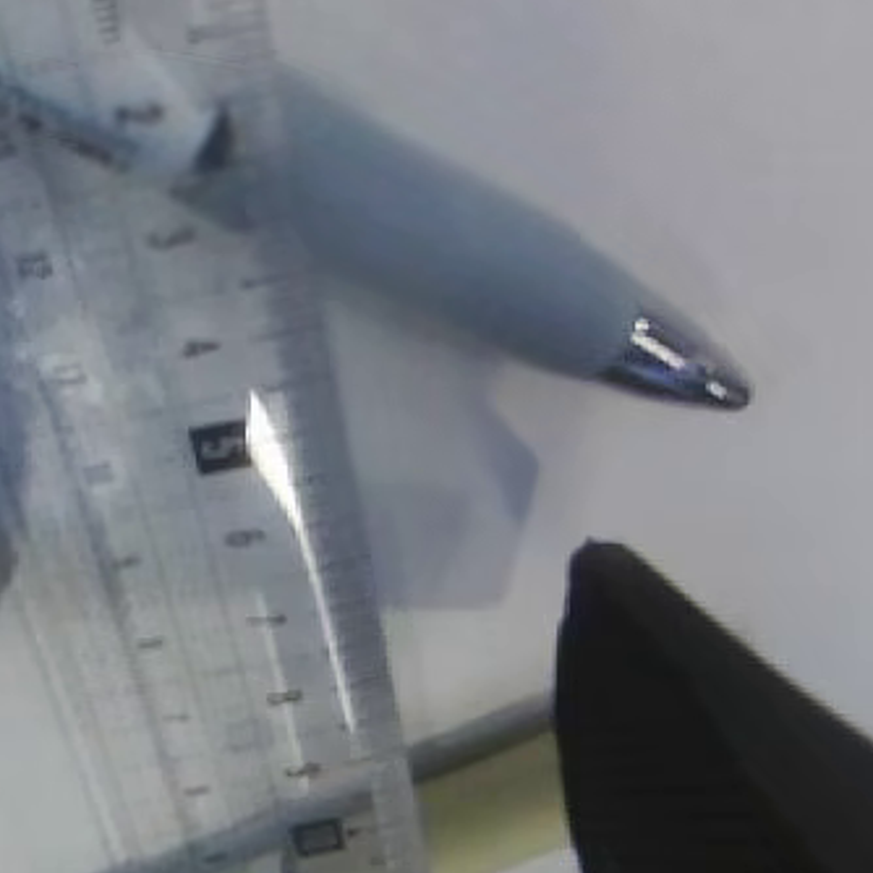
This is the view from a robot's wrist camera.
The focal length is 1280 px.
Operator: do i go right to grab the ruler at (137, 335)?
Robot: No.
